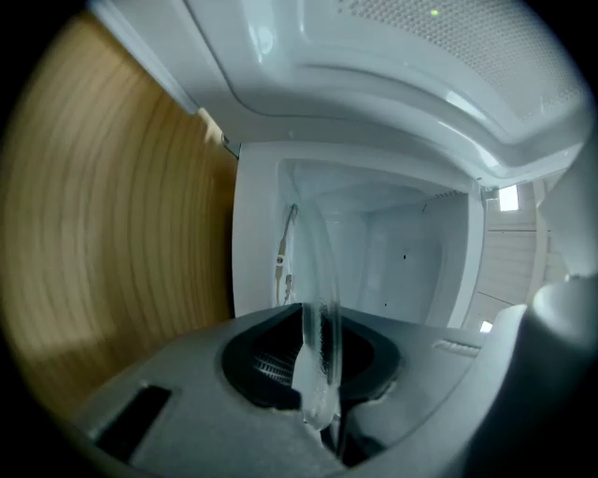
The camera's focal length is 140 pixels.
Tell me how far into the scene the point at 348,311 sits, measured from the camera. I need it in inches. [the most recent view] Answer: I'd say 3.3 in.
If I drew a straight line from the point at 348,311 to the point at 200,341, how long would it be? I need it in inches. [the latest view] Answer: Looks like 3.4 in.
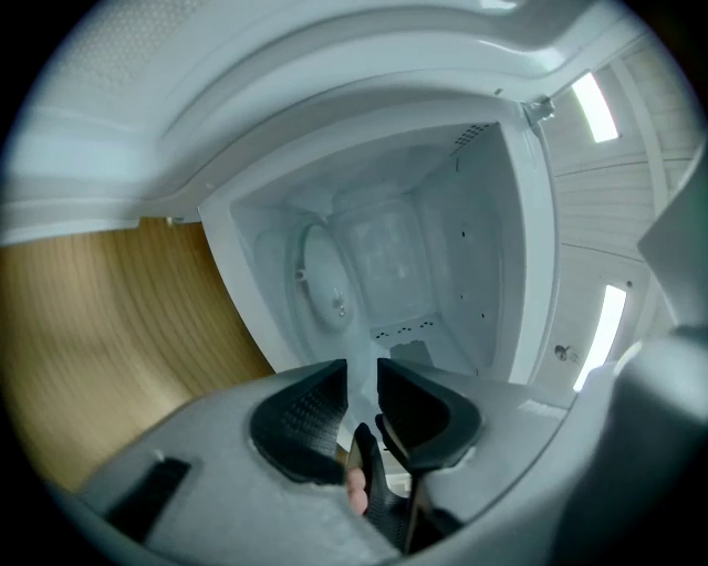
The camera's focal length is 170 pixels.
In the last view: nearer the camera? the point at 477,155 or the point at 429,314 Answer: Looks like the point at 477,155.
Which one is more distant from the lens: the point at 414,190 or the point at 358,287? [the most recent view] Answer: The point at 358,287 lies farther out.
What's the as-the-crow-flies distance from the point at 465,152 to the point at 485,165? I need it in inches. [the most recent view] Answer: roughly 1.1 in
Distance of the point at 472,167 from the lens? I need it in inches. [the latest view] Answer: Somewhere near 4.2 in.
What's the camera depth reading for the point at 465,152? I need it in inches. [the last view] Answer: I'd say 4.1 in.
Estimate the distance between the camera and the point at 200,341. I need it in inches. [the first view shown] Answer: Looks like 1.9 in.
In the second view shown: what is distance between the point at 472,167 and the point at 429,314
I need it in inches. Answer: Estimated: 13.2 in.
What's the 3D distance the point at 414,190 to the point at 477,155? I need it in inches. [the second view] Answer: Roughly 7.6 in.
